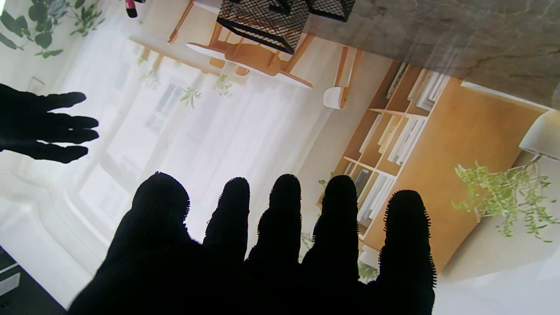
Report the point-to-point distance between the surface at (452, 221) and the surface at (168, 67). No need to be exact. Write numbers in words. Eight hundred nine millimetres
Report the point-to-point distance between the surface at (243, 85) and the surface at (482, 124). No need to be exact. Write numbers in words. Four hundred ninety-five millimetres
Report the point-to-point distance between the surface at (54, 295) and the surface at (231, 170). No need to be exact. Write numbers in words. Seven hundred seven millimetres
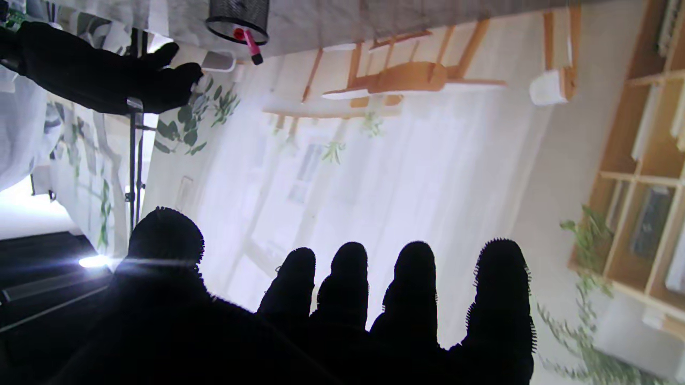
Report the point-to-point distance between the cup @ (238, 19) and the surface at (598, 315). No need to be exact. Write numbers in words. Five hundred fifty-five millimetres
Report the point-to-point distance between the pink marker @ (252, 47) and the surface at (90, 68). No need to be exact. Write numbers in words. Two hundred twenty-one millimetres
Report the point-to-point distance between the surface at (456, 49) and the surface at (46, 273). No need to be exact. Write numbers in words. Three thousand three hundred seven millimetres
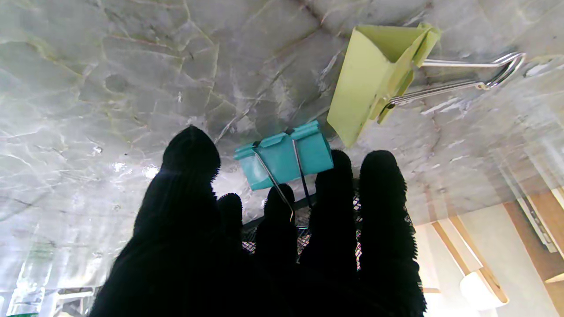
Report the point-to-point distance between the marble table @ (110, 79) and the larger yellow-green binder clip @ (379, 74). No need to be exact. Write numbers in words. One hundred one millimetres
Report the point-to-point distance between the surface at (153, 19) and the surface at (41, 32). No need to be exact. Write numbers in words. Thirty-five millimetres
Report the point-to-point distance between the surface at (481, 210) and the surface at (234, 123). No need to be exact. Write numbers in words. Four hundred fifty-two millimetres
